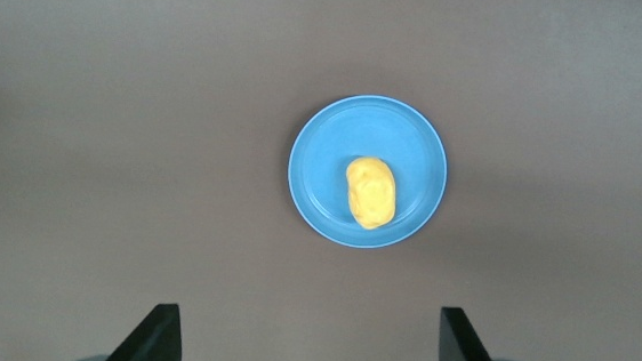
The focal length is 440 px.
Q: Does the end effector need a leftward or rightward shift to align with the potato? Tell me briefly.
A: It's right for the potato.
Q: How far from the tips of my gripper is the plate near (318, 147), in cm? Tell me briefly.
A: 40.0 cm in a straight line.
Q: From the tips of the fingers, how far forward along the approach axis is the potato, in cm? Tell me briefly.
A: About 36.7 cm.
